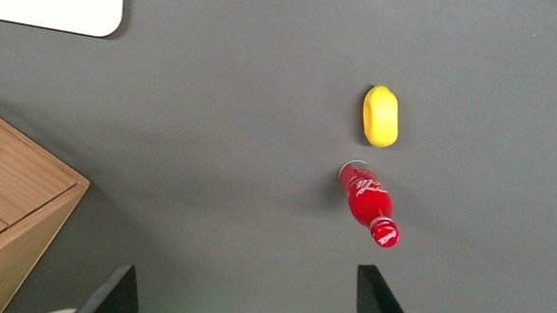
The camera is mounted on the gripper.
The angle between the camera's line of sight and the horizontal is 73 degrees.
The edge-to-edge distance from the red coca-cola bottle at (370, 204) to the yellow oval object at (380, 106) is 3.2 cm.
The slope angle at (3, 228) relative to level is 89 degrees.
